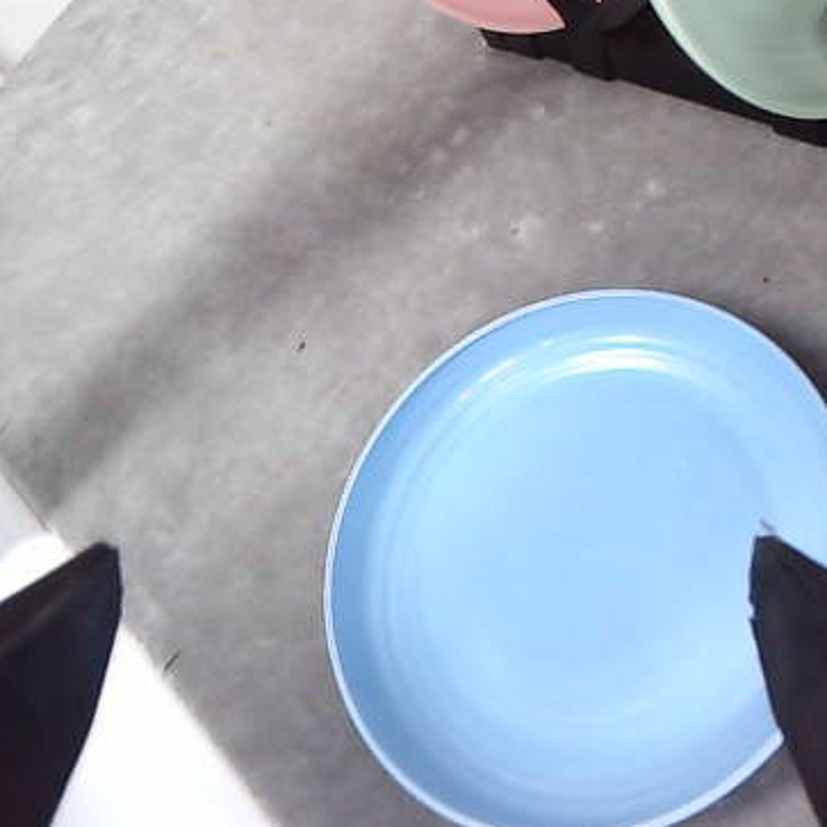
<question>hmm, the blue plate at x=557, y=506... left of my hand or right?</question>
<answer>Right</answer>
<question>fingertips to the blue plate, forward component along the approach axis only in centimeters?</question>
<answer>23.2 cm</answer>
